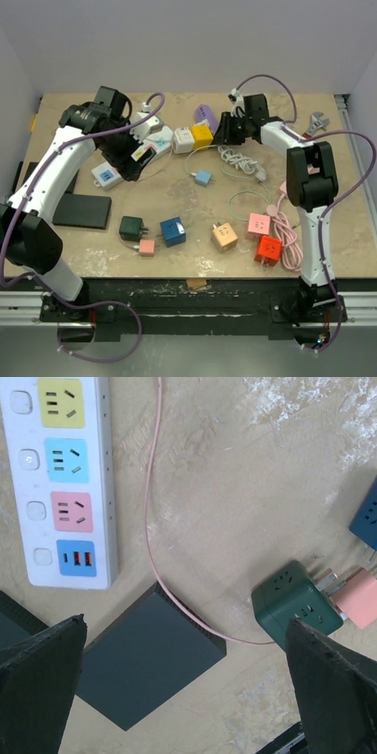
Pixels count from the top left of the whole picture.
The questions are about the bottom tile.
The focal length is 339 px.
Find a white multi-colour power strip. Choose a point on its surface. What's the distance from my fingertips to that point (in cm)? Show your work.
Where the fingertips would meet: at (185, 623), depth ≈ 14.8 cm
White multi-colour power strip: at (66, 479), depth ≈ 27.5 cm
Forward = object depth - fingertip depth = 27.5 - 14.8 = 12.7 cm
Right of the fingertips ≈ -10.5 cm
Down from the fingertips ≈ -9.7 cm
Distance = √(forward² + right² + down²) = √(12.7² + (-10.5)² + (-9.7)²) = 19.1 cm
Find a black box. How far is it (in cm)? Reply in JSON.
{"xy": [145, 663], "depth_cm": 34.9}
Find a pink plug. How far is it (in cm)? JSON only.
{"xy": [364, 599], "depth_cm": 30.8}
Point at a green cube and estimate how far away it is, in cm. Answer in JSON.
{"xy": [297, 605], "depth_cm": 28.0}
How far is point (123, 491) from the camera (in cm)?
30.7
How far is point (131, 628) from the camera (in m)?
0.334
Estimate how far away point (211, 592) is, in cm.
34.2
